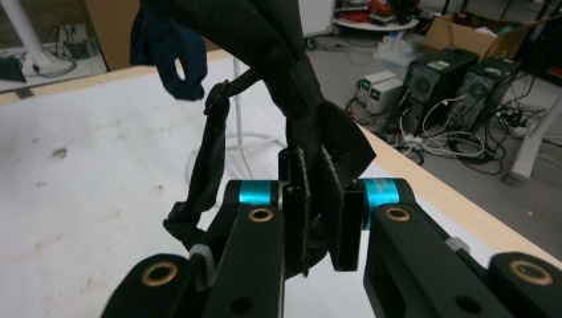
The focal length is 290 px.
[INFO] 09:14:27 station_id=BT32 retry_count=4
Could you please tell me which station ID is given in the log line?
The station ID in the log line is BT32.
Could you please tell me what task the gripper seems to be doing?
Gripping a black strap
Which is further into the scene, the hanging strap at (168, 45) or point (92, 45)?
Point (92, 45) is the more distant one.
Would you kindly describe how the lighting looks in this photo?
Indoor and fairly dim
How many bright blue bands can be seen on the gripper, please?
Two
